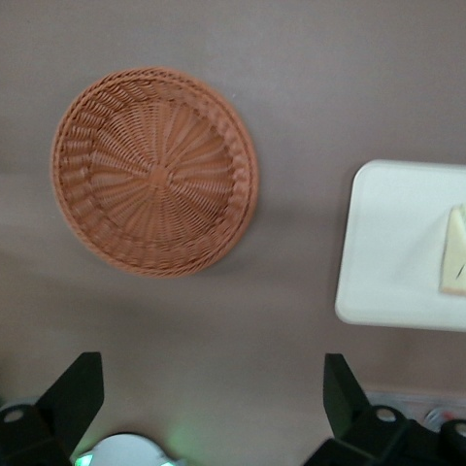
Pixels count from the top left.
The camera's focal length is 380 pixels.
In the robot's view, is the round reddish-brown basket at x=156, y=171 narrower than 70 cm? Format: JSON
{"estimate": true}
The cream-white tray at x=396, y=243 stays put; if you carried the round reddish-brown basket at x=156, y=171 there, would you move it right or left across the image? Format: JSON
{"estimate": "right"}
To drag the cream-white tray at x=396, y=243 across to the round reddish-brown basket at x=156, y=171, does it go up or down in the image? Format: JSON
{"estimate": "up"}
